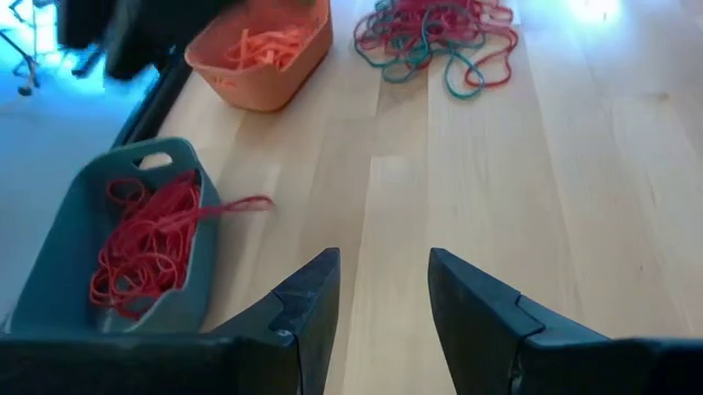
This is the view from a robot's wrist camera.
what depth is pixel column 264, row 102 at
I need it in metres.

Roughly 0.36 m.

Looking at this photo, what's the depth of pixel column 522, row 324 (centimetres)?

Roughly 6 cm.

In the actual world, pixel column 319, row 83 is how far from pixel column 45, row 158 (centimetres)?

Roughly 210 cm.

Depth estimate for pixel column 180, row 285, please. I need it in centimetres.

Roughly 25 cm.

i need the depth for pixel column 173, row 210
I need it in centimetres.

Roughly 28 cm.

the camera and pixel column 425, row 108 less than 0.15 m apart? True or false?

False.

